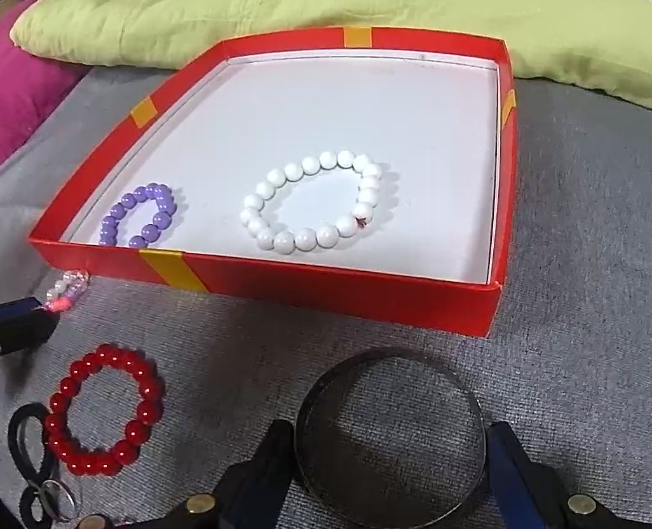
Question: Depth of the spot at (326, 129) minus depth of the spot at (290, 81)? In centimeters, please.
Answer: Looks like -6.0 cm.

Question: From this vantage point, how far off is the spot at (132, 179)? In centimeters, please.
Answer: That's 24.7 cm.

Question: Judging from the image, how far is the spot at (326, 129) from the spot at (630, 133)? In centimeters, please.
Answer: Straight line: 22.9 cm.

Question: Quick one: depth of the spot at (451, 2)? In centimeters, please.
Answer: It's roughly 29.2 cm from the lens.

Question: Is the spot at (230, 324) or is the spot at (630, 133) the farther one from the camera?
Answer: The spot at (630, 133) is more distant.

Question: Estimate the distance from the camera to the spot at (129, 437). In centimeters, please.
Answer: About 12.1 cm from the camera.

